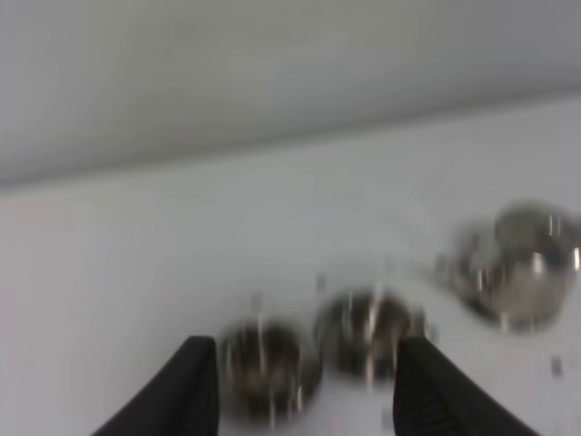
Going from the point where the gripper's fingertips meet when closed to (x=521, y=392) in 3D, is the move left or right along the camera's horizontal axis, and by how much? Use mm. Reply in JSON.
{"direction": "right", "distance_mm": 164}

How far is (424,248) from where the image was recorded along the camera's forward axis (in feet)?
1.647

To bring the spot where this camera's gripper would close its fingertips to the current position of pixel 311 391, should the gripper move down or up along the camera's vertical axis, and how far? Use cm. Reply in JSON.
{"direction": "down", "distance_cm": 9.3}

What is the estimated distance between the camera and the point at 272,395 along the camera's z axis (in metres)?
0.390

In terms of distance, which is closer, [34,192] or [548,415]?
[548,415]

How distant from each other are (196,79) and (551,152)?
0.384 meters

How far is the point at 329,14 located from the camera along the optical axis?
560 mm

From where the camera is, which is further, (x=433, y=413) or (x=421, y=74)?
(x=421, y=74)

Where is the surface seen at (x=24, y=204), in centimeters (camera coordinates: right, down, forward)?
(-25.9, -1.6, 53.1)

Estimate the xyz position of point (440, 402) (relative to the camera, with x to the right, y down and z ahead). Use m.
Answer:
(0.024, 0.030, 0.093)

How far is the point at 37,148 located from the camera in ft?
1.936

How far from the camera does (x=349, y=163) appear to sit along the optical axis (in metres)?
0.578

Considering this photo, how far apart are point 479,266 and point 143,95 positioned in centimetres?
37.2

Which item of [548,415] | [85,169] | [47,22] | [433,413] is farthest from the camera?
[85,169]

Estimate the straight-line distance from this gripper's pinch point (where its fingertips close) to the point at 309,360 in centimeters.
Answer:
27.8

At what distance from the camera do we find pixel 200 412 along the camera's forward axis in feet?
0.332

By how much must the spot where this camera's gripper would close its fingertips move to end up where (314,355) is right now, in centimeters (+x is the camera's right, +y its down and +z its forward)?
(1.0, 6.6, 27.3)

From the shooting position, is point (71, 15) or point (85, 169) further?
point (85, 169)

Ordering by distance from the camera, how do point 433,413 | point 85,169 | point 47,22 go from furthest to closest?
point 85,169 > point 47,22 > point 433,413

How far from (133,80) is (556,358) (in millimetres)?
458

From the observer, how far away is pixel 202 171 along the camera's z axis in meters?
0.566

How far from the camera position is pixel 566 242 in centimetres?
51.2

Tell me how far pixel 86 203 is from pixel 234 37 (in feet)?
0.712

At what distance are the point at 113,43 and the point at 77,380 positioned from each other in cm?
30.4

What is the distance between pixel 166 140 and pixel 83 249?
181 mm

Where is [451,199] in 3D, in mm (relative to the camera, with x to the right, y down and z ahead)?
(154, -22, 543)

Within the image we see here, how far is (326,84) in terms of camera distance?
0.629m
